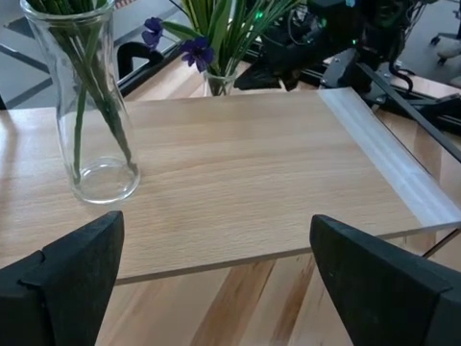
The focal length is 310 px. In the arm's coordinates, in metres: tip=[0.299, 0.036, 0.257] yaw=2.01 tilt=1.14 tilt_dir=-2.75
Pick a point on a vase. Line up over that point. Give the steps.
Vase: pixel (218, 85)
Spot straight below the gripper: (195, 338)
Gap right in the image ≈ 0.031 m
Gap up in the image ≈ 0.304 m
Image right, in the arm's axes = (cos(yaw), sin(yaw)) = (cos(2.01), sin(2.01)) = (-0.425, 0.905)
Image up, in the arm's axes = (-sin(yaw), cos(yaw)) = (-0.905, -0.425)
Move = gap right × image right + gap up × image up = 0.031 × (-0.425, 0.905) + 0.304 × (-0.905, -0.425) = (-0.288, -0.101) m
Target = tip + move = (0.299, 0.036) + (-0.288, -0.101) = (0.011, -0.065) m
Length of the move = √((-0.288)² + (-0.101)²) = 0.305 m
Lined up already (within 0.02 m)? 0.305 ≥ 0.02, so no
